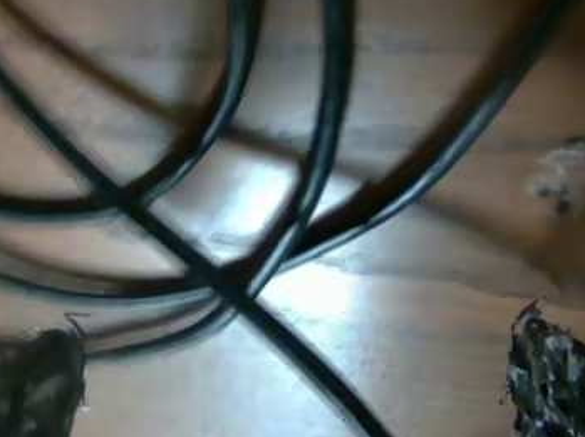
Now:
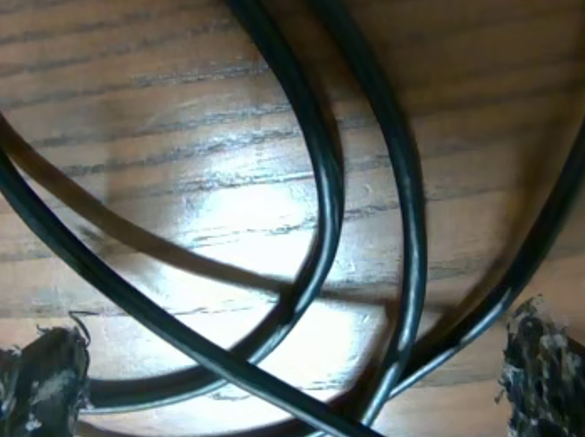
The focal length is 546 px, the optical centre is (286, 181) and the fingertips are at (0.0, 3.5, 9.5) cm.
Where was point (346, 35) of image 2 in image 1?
out of view
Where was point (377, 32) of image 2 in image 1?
out of view
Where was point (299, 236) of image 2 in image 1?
[210, 64]
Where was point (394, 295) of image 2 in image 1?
[306, 152]
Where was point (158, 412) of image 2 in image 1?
[52, 236]
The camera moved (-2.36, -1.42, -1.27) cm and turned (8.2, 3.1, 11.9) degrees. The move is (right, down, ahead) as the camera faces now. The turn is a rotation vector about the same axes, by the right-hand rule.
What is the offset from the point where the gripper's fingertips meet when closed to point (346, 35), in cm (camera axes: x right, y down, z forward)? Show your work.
Match in image 1: out of view, so can't triangulate
Estimated depth ~ 9.1 cm
Right of the camera = (x - centre x) * depth / focal length = (346 - 286) * 9.1 / 546 = 1.0 cm
Down from the camera = (y - centre y) * depth / focal length = (35 - 181) * 9.1 / 546 = -2.4 cm
Offset = (right, down, depth) - fingertips = (1.0, -2.4, 9.1) - (0.0, 3.5, 9.5) = (1.0, -5.9, -0.4) cm
Would the fingertips close on that exact spot? no
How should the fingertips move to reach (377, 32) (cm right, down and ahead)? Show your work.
Match in image 1: out of view, so can't triangulate
Estimated depth ~ 9.2 cm
Right of the camera = (x - centre x) * depth / focal length = (377 - 286) * 9.2 / 546 = 1.5 cm
Down from the camera = (y - centre y) * depth / focal length = (32 - 181) * 9.2 / 546 = -2.5 cm
Offset = (right, down, depth) - fingertips = (1.5, -2.5, 9.2) - (0.0, 3.5, 9.5) = (1.5, -6.0, -0.3) cm
Would the fingertips close on that exact spot? no
